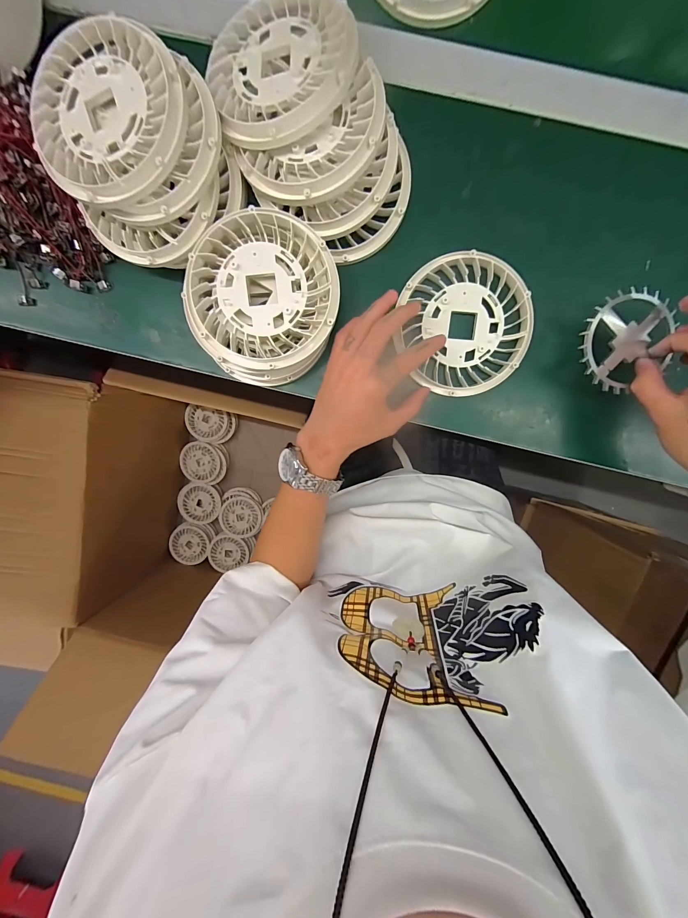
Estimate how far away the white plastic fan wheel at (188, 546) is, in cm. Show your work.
Edges: (168, 539), (212, 539)
Real size ≈ 14.5 cm
Apparent size = 212 − 168 = 44 px
Focal length ≈ 320 px
Distance from the camera = focal length × real size / apparent size = 320 × 14.5 / 44 = 105.5 cm
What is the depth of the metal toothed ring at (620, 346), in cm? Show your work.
Edges: (658, 297), (591, 382)
Real size ≈ 9.5 cm
Apparent size = √((658 − 591)² + (382 − 297)²) = 108 px
Distance from the camera = focal length × real size / apparent size = 320 × 9.5 / 108 = 28.1 cm
